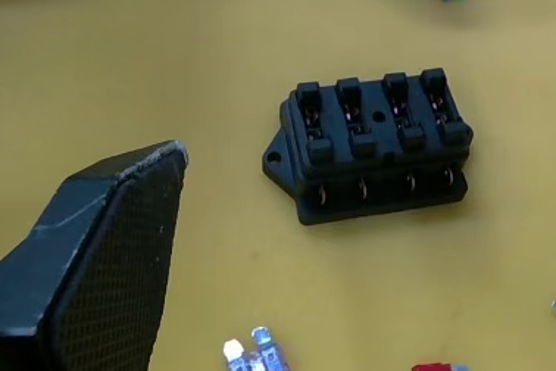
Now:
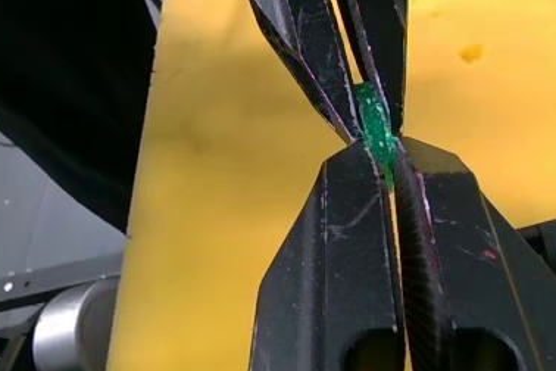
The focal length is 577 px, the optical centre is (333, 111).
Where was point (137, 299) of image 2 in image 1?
out of view
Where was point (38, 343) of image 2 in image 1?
out of view
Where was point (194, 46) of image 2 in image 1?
out of view
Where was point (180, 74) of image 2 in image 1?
out of view
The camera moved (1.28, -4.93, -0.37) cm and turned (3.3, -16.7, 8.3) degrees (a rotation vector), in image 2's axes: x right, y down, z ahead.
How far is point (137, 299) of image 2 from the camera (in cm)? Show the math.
In image 1: out of view, so can't triangulate
Depth by eye ≈ 25.6 cm
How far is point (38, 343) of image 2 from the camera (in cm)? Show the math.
In image 1: out of view, so can't triangulate
Depth by eye ≈ 40.4 cm
